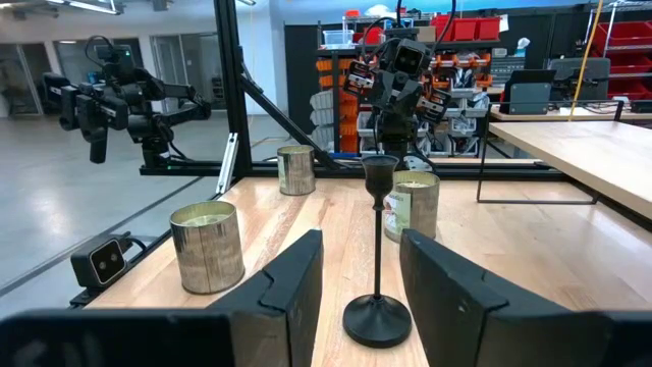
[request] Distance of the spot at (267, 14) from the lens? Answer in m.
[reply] 4.695 m from the camera.
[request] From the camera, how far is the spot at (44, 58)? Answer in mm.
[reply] Somewhere near 4451 mm.
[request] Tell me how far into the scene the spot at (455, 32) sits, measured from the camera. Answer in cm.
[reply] Depth: 208.9 cm.
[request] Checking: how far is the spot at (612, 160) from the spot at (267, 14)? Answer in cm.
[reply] Best guess: 512.3 cm.
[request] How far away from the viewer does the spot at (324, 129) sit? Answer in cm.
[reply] Roughly 295.1 cm from the viewpoint.
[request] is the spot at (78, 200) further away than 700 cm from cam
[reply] no
